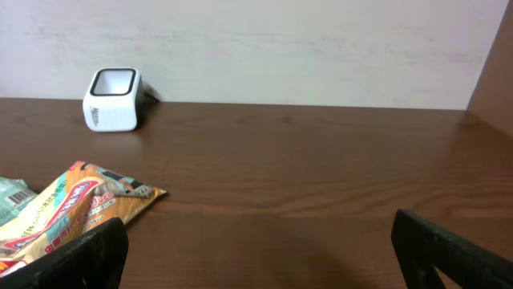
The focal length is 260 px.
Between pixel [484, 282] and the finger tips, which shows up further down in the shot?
pixel [484, 282]

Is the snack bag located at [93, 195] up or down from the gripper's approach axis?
down

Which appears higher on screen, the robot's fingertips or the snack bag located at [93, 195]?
the snack bag located at [93, 195]

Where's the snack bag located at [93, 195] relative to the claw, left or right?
left

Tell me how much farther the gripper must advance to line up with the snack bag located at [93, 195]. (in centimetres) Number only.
15.8

